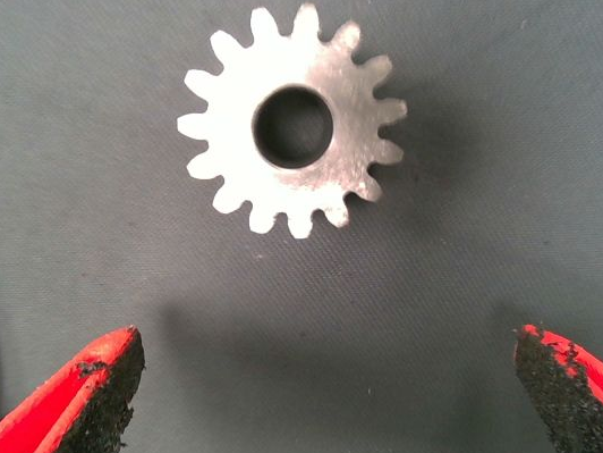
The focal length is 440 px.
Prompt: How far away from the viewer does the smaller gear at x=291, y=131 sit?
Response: 10.1 cm

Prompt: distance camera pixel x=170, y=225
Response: 11.3 cm

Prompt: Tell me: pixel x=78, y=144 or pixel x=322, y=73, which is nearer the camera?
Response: Pixel x=322, y=73

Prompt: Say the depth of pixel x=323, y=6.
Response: 9.9 cm

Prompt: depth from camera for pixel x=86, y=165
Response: 10.8 cm

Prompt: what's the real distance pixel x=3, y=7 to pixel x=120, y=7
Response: 2.7 cm

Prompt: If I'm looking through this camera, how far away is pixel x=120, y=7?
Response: 9.9 cm

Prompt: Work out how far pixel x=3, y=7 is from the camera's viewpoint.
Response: 9.9 cm

